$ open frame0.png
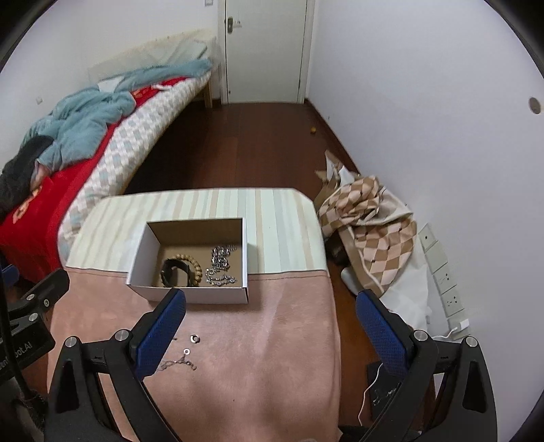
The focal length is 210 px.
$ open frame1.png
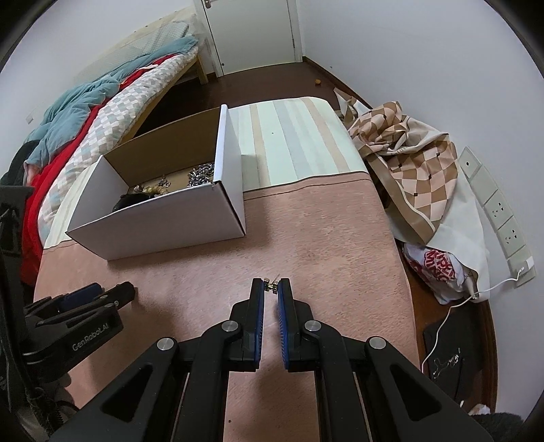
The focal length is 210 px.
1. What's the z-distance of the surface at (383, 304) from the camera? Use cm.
13.6
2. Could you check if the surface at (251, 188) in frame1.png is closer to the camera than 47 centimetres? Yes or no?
yes
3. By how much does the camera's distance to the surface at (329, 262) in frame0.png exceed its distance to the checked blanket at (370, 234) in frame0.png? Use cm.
14.0
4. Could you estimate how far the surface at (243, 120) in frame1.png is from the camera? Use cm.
28.7
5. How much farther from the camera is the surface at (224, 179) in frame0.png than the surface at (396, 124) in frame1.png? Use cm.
67.3
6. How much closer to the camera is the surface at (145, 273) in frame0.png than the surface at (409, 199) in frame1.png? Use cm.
17.0
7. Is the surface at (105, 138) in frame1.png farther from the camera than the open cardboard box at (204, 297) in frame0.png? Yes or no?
yes
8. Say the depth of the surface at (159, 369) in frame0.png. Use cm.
23.5
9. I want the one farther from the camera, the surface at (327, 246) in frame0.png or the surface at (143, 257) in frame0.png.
surface at (327, 246) in frame0.png
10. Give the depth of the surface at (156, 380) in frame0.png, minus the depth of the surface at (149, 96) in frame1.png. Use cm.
-41.1
